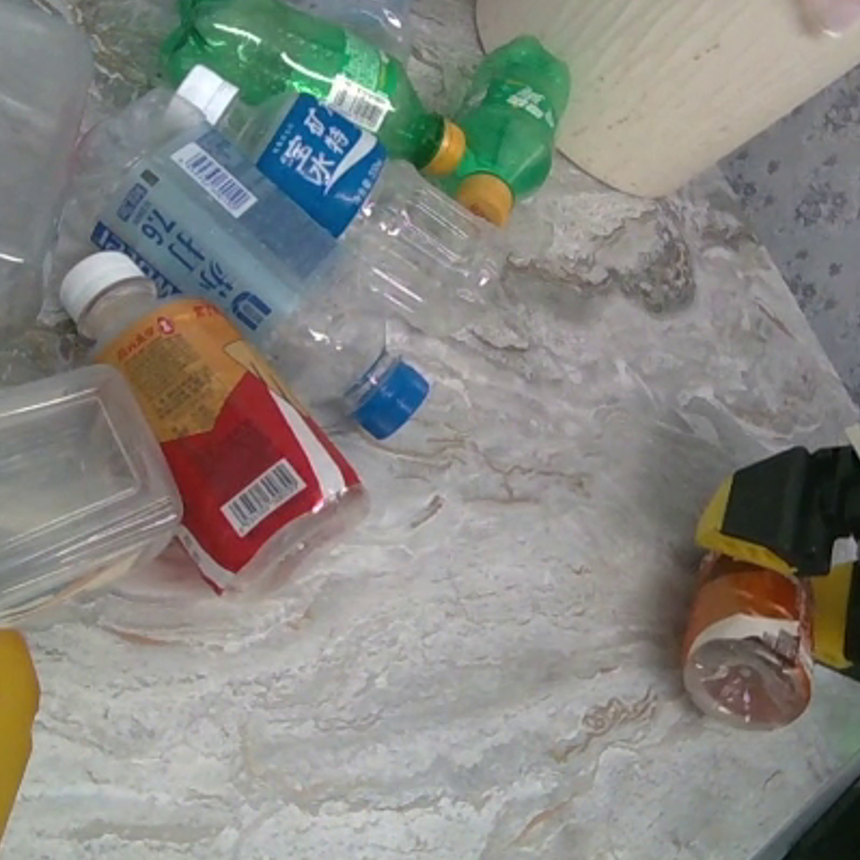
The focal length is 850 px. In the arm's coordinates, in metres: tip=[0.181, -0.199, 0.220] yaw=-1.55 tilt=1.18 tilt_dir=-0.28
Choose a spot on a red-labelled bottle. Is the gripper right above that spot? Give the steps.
Red-labelled bottle: pixel (227, 442)
Going straight down, the gripper lands at: (8, 851)
Error right in the image ≈ 0.020 m
Error up in the image ≈ 0.109 m
Image right, in the arm's axes = (cos(yaw), sin(yaw)) = (cos(-1.55), sin(-1.55)) = (0.021, -1.000)
Image up, in the arm's axes = (-sin(yaw), cos(yaw)) = (1.000, 0.021)
Move = error right · image right + error up · image up = 0.020 · (0.021, -1.000) + 0.109 · (1.000, 0.021) = (0.109, -0.018) m
New position = tip + move = (0.181, -0.199) + (0.109, -0.018) = (0.290, -0.217) m
Length of the move = √(0.109² + (-0.018)²) = 0.110 m
Lined up (within 0.02 m)? 0.110 ≥ 0.02, so no
